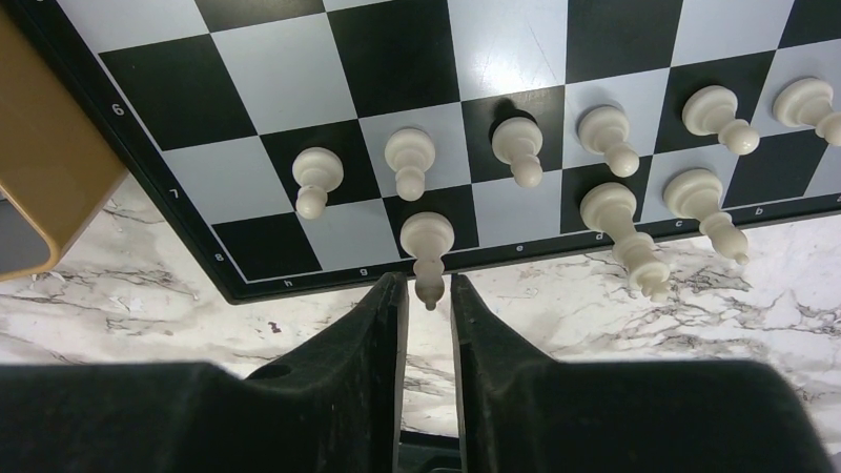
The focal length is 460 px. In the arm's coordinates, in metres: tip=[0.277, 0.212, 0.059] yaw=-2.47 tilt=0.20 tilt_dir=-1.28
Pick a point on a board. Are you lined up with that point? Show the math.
Board: pixel (229, 67)
Spot straight below the gripper: (427, 276)
Error right in the image ~ -0.051 m
Error up in the image ~ 0.064 m
Image right, in the arm's axes = (cos(yaw), sin(yaw)) = (cos(-2.47), sin(-2.47)) = (-0.783, -0.622)
Image up, in the arm's axes = (-sin(yaw), cos(yaw)) = (0.622, -0.783)
Move = error right * image right + error up * image up = -0.051 * (-0.783, -0.622) + 0.064 * (0.622, -0.783) = (0.080, -0.018) m
Target = tip + move = (0.277, 0.212) + (0.080, -0.018) = (0.357, 0.194) m
Distance to move = sqrt(0.080**2 + (-0.018)**2) = 0.082 m
Lined up (within 0.02 m)? 0.082 >= 0.02, so no
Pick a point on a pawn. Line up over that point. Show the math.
Pawn: pixel (802, 107)
Spot straight below the gripper: (427, 276)
Error right in the image ~ 0.118 m
Error up in the image ~ 0.047 m
Image right, in the arm's axes = (cos(yaw), sin(yaw)) = (cos(-2.47), sin(-2.47)) = (-0.783, -0.622)
Image up, in the arm's axes = (-sin(yaw), cos(yaw)) = (0.622, -0.783)
Move = error right * image right + error up * image up = 0.118 * (-0.783, -0.622) + 0.047 * (0.622, -0.783) = (-0.063, -0.110) m
Target = tip + move = (0.277, 0.212) + (-0.063, -0.110) = (0.214, 0.102) m
Distance to move = sqrt((-0.063)**2 + (-0.110)**2) = 0.127 m
Already lined up (within 0.02 m)? 0.127 >= 0.02, so no
